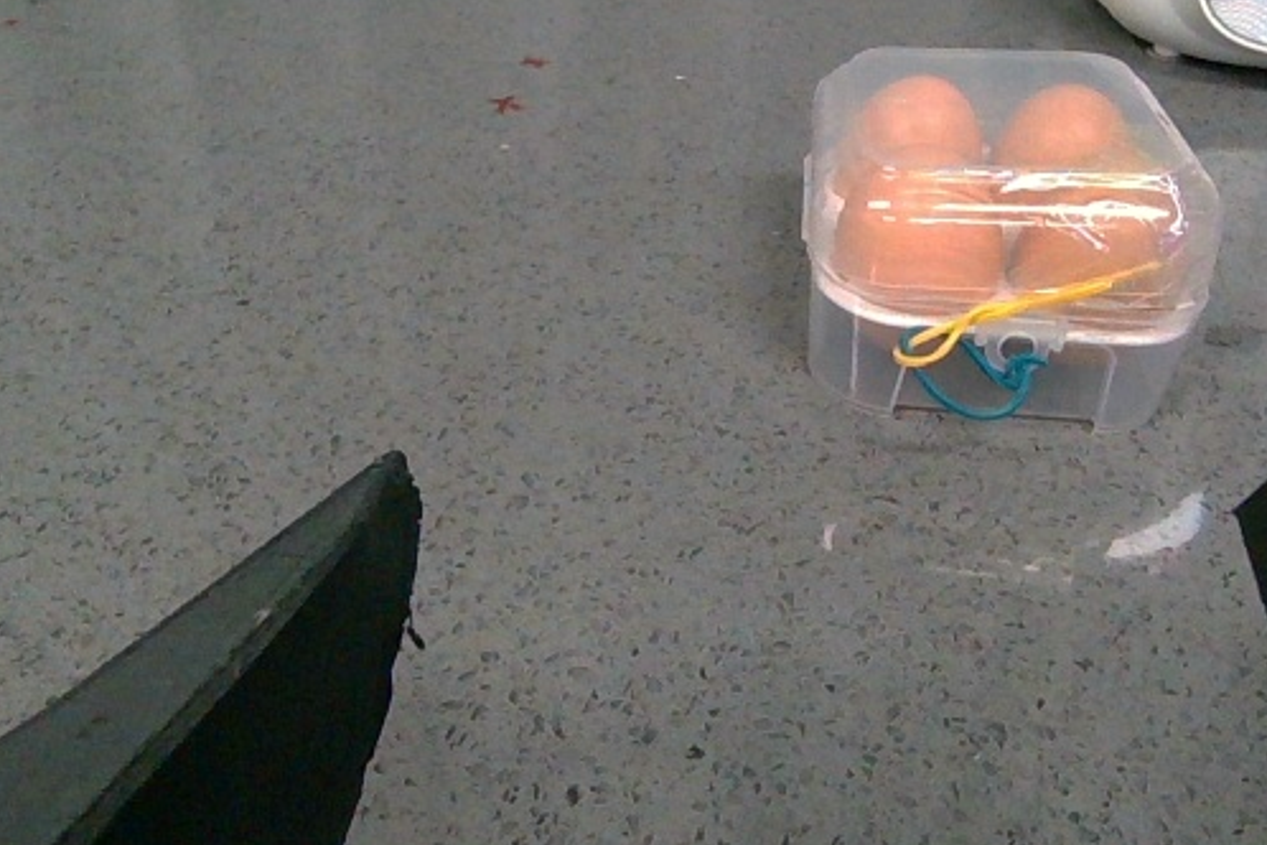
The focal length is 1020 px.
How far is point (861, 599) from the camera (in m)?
0.207
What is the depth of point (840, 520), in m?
0.225
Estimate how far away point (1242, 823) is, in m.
0.171
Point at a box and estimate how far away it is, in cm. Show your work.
Pixel: (1011, 212)
Edge pixels: (805, 218), (1214, 249)
Size in pixels = sqrt((1214 - 805)^2 + (249 - 218)^2) = 410 px
Actual size: about 9.6 cm
Distance = focal length * actual size / size in pixels = 1020 * 9.6 / 410 = 23.9 cm
